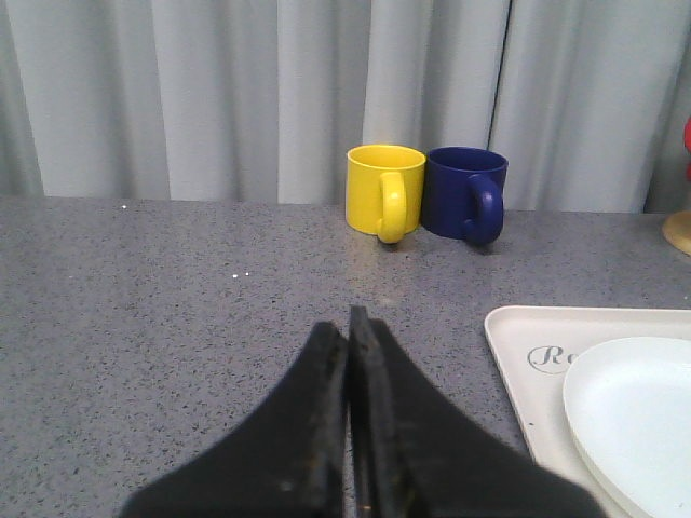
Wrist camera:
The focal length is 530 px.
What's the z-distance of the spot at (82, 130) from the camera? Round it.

The spot at (82, 130) sits 0.65 metres from the camera.

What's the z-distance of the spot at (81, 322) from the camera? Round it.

The spot at (81, 322) sits 0.44 metres from the camera.

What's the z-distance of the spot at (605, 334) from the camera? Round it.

The spot at (605, 334) sits 0.43 metres from the camera.

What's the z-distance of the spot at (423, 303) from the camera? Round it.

The spot at (423, 303) sits 0.47 metres from the camera.

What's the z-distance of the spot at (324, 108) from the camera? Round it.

The spot at (324, 108) sits 0.63 metres from the camera.

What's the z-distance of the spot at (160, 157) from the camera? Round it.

The spot at (160, 157) sits 0.67 metres from the camera.

